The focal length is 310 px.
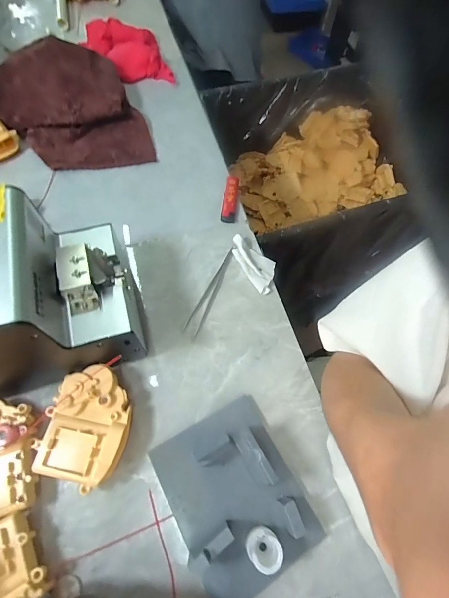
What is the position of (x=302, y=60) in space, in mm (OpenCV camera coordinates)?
(472, -1444, 1885)

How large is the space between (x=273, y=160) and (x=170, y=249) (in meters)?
0.52

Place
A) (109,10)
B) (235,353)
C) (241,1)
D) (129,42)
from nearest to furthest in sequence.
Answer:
(235,353) → (129,42) → (109,10) → (241,1)

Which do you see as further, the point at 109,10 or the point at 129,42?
the point at 109,10

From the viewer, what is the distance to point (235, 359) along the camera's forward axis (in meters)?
0.34

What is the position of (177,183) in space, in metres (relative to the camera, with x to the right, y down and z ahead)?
(-0.069, -0.170, 0.460)

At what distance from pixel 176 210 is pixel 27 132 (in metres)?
0.25

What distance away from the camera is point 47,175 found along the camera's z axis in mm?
447

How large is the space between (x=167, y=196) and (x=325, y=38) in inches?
83.50

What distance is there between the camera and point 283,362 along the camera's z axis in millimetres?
347

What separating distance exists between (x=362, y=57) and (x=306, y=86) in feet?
4.01

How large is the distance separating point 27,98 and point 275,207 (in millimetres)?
540

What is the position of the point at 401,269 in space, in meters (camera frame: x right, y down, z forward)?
(0.136, -0.023, 0.239)

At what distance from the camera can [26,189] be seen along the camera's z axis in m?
0.44

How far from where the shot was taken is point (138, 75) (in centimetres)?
55.1

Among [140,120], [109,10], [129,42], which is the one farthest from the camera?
[109,10]

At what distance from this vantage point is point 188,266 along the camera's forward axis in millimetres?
403

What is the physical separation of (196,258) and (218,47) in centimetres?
66.9

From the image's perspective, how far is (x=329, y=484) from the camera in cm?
27.5

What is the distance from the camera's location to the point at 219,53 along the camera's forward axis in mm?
774

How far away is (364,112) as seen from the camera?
756 mm

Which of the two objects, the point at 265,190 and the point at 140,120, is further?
the point at 265,190
